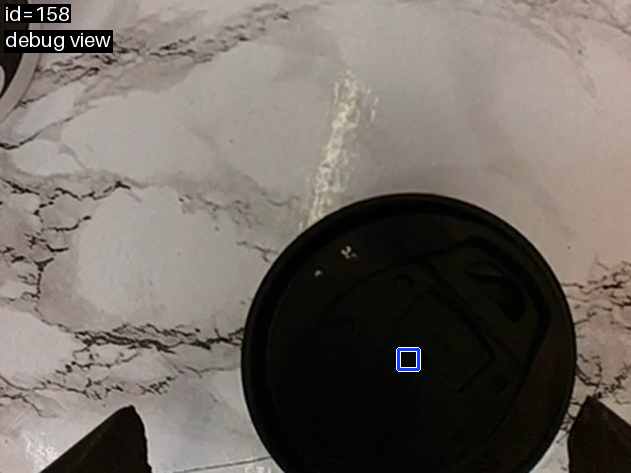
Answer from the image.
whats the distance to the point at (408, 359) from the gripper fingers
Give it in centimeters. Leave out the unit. 2.8
